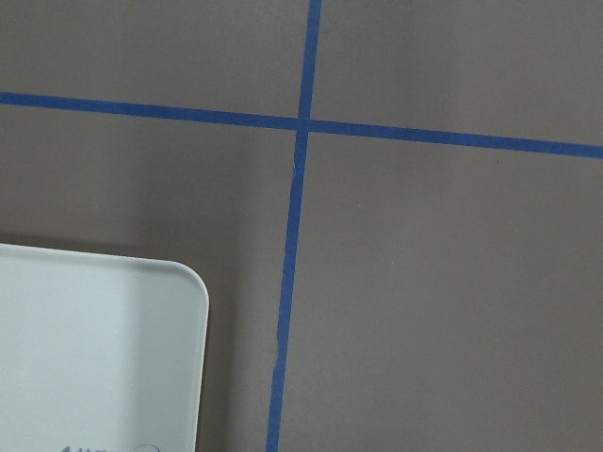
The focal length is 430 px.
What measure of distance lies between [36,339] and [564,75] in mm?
498

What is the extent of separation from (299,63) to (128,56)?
14.3 cm

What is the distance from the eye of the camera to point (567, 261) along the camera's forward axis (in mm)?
368

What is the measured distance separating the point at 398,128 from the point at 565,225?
0.539ft

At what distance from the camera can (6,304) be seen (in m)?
0.366

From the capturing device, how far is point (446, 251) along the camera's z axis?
1.207 feet

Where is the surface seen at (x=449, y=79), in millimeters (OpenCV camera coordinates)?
(124, -122, 365)

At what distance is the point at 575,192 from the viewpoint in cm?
36.7

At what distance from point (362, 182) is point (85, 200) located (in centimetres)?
23.5

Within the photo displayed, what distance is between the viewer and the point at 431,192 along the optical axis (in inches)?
14.44

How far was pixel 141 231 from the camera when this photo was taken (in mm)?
368

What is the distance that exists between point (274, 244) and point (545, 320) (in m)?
0.239

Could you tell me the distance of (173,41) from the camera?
365mm

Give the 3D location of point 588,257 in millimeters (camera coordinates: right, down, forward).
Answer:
(243, 28, 368)

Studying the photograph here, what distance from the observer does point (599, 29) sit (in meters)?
0.363

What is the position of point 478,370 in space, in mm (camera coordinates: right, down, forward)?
(150, 125, 370)

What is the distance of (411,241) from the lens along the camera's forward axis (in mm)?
368

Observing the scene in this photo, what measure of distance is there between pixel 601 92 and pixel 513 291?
18.3 cm
